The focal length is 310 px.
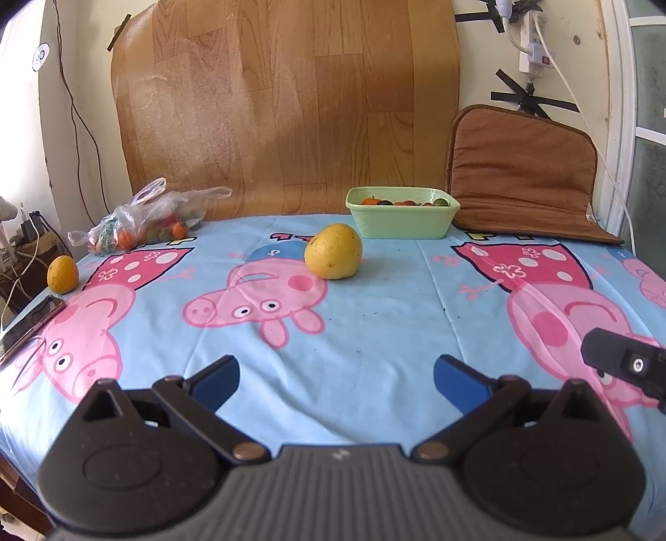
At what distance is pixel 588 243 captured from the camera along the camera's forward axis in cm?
41.9

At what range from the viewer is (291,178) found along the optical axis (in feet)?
1.972

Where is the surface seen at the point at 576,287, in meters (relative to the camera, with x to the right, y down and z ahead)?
(0.289, 0.001, 0.303)

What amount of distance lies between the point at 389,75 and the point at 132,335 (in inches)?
22.11

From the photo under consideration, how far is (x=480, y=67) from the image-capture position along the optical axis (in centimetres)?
44.6

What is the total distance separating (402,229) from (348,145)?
238 millimetres

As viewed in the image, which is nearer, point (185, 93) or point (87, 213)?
point (185, 93)

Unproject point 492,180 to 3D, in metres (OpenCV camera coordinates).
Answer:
(0.304, -0.214, 0.548)

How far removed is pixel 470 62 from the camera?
444mm

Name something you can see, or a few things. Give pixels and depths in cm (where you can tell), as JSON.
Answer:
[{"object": "wood-pattern sheet", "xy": [287, 104], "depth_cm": 51.1}, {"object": "phone", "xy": [29, 327]}, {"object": "brown cushion", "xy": [520, 175], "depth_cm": 53.3}, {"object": "power strip", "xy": [533, 50]}, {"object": "large yellow citrus fruit", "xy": [333, 251], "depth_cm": 31.9}, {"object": "smaller orange fruit", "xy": [63, 273]}]

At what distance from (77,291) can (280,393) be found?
416mm

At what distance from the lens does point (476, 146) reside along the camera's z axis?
1.703 ft

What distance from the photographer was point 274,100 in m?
0.508

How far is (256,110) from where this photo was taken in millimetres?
521

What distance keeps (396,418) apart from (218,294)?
24.1cm

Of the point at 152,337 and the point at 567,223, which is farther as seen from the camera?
the point at 567,223

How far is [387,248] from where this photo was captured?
416 millimetres

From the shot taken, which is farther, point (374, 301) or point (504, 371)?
point (374, 301)
